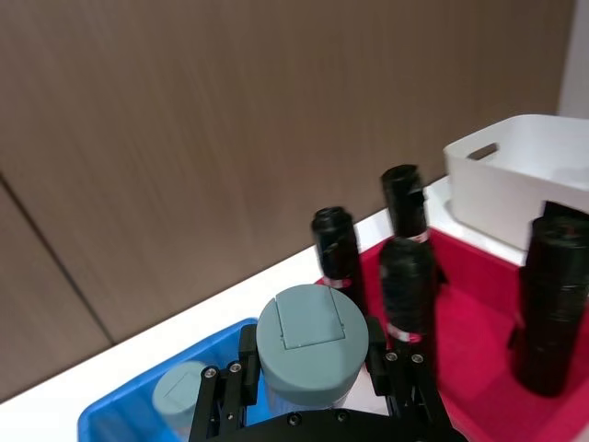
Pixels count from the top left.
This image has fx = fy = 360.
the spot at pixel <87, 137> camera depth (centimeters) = 38.3
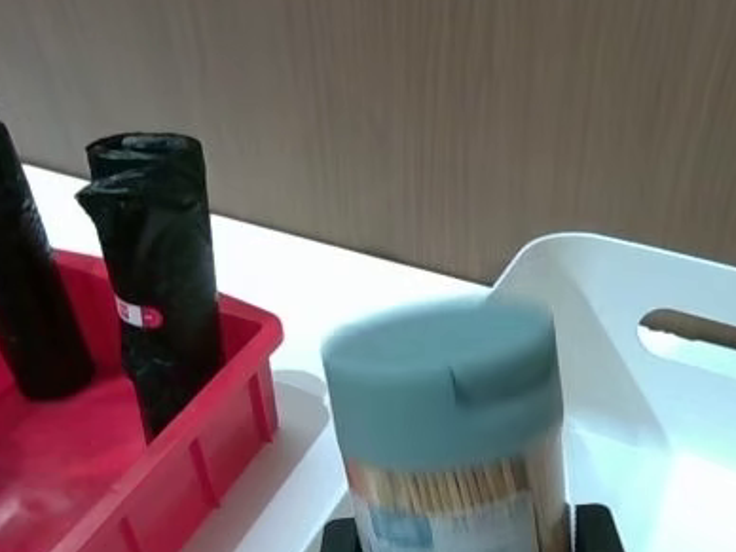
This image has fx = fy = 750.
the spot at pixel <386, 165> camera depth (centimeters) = 49.9
